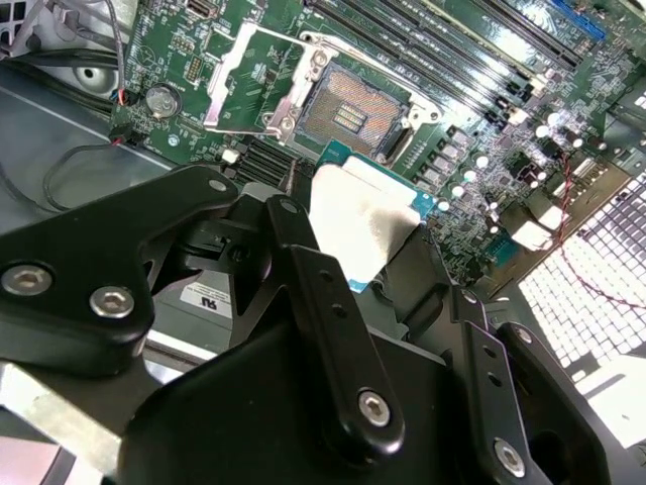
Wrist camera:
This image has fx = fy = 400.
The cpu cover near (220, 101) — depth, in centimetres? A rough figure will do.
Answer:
21 cm
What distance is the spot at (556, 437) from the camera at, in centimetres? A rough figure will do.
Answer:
9 cm
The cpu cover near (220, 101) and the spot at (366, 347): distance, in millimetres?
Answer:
179 mm
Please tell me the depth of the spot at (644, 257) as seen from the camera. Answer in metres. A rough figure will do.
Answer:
0.22 m
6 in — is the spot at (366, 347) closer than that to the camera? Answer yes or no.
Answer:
Yes
